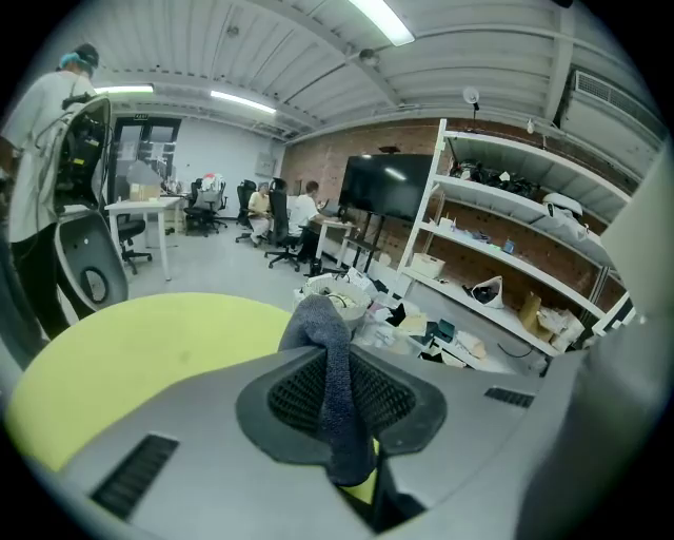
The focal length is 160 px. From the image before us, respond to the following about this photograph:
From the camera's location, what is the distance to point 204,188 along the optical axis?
248.9cm

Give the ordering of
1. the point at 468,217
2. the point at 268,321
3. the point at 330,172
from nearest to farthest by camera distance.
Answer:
the point at 268,321
the point at 468,217
the point at 330,172

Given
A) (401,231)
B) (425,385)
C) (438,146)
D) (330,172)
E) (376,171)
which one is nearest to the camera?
(425,385)

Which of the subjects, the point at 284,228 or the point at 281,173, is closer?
the point at 284,228

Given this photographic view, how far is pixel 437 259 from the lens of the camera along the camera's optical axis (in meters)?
1.50

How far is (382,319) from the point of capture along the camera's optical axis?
117.5cm

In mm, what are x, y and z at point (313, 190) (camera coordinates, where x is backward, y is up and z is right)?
(-2128, 1099, -313)

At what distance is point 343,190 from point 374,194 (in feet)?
1.79

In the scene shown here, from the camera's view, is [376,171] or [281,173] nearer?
[376,171]

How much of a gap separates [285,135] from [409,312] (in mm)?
5452

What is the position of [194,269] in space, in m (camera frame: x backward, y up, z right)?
(-1.588, -0.020, -1.725)

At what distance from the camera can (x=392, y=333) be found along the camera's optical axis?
111.7cm

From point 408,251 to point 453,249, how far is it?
752 mm

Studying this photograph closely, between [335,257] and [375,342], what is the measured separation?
1.93m

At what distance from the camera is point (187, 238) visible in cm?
229.1

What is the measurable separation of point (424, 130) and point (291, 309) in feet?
9.35

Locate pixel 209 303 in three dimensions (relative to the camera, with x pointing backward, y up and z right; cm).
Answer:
(-27.8, -7.3, -26.2)

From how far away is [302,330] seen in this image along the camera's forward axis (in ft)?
0.34

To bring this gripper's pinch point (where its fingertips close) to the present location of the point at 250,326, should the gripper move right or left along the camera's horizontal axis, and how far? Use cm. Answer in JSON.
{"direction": "left", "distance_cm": 16.4}

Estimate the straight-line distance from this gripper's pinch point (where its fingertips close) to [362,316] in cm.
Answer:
114.2

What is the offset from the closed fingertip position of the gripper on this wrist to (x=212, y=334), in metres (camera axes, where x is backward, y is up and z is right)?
(-0.109, -0.060, -0.216)

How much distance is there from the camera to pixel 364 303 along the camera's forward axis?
3.653 ft

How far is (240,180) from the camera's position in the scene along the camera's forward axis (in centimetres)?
393.1

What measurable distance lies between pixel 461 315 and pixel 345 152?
10.738ft

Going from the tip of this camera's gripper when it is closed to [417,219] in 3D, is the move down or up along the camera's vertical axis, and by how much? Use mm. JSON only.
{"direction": "up", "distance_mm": 478}

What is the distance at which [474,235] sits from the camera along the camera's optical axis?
1.03 m
